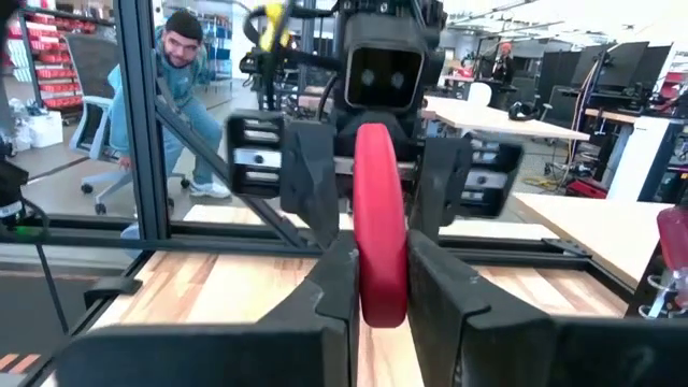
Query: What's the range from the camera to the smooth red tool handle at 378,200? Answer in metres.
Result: 0.102 m
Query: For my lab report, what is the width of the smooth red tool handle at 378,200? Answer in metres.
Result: 0.014 m
